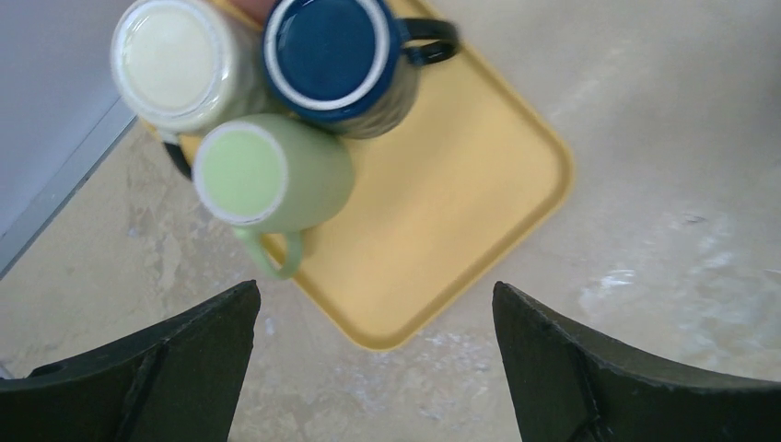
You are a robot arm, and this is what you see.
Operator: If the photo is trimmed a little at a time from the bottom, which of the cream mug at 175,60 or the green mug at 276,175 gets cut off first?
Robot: the green mug
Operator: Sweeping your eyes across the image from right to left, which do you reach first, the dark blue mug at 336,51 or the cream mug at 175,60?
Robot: the dark blue mug
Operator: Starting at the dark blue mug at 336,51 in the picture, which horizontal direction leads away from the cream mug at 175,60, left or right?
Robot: right
